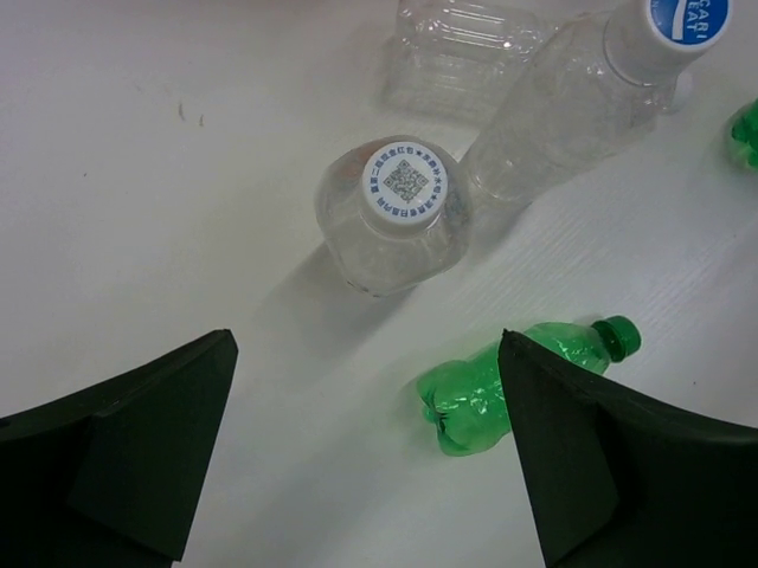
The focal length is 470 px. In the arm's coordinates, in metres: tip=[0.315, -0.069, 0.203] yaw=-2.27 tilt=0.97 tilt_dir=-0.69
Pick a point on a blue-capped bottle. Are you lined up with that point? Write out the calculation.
Blue-capped bottle: at (593, 89)
Where the gripper would land, going straight down: (379, 335)
Gap right in the image ~ 0.089 m
Gap up in the image ~ 0.096 m
Image right, in the arm's axes = (cos(yaw), sin(yaw)) = (cos(-2.27), sin(-2.27)) = (-0.644, -0.765)
Image up, in the arm's axes = (-sin(yaw), cos(yaw)) = (0.765, -0.644)
Move = gap right * image right + gap up * image up = 0.089 * (-0.644, -0.765) + 0.096 * (0.765, -0.644) = (0.016, -0.130) m
Goal = tip + move = (0.315, -0.069) + (0.016, -0.130) = (0.331, -0.199) m
Length of the move = sqrt(0.016**2 + (-0.130)**2) = 0.131 m
Lined up (within 0.02 m)? 0.131 >= 0.02, so no
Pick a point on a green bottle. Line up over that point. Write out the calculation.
Green bottle: at (462, 391)
Where the gripper would land, going straight down: (379, 335)
Gap right in the image ~ 0.054 m
Gap up in the image ~ -0.034 m
Image right, in the arm's axes = (cos(yaw), sin(yaw)) = (cos(-2.27), sin(-2.27)) = (-0.644, -0.765)
Image up, in the arm's axes = (-sin(yaw), cos(yaw)) = (0.765, -0.644)
Move = gap right * image right + gap up * image up = 0.054 * (-0.644, -0.765) + (-0.034) * (0.765, -0.644) = (-0.061, -0.019) m
Goal = tip + move = (0.315, -0.069) + (-0.061, -0.019) = (0.254, -0.088) m
Length of the move = sqrt((-0.061)**2 + (-0.019)**2) = 0.064 m
Lined up already (within 0.02 m)? 0.064 >= 0.02, so no
